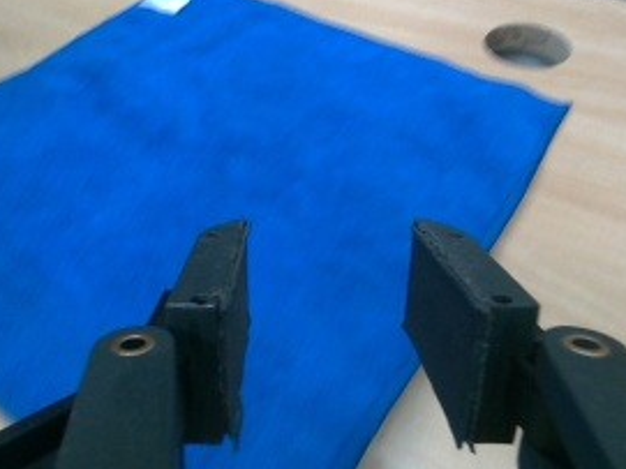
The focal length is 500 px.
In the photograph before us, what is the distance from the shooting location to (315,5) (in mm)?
347

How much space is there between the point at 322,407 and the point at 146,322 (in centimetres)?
7.4

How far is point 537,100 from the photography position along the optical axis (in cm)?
27.5

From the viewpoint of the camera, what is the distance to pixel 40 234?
0.722ft

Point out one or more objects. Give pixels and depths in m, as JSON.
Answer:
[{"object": "cloth", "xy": [181, 125], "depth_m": 0.267}]

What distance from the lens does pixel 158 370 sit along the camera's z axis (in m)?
0.061

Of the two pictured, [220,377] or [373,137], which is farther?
[373,137]

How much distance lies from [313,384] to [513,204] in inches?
4.78

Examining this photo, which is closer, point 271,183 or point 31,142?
point 271,183

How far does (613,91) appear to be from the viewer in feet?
0.915

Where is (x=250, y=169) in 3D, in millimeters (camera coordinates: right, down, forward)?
(-31, -32, 244)

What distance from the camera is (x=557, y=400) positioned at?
6.2 cm

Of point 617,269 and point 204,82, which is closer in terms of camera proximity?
point 617,269

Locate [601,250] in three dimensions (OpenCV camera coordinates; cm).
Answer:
(11.9, 0.7, 21.3)

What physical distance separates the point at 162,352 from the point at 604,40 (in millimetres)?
340

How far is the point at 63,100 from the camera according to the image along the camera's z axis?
283 millimetres

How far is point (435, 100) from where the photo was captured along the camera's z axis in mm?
275

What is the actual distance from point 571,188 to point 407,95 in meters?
0.097
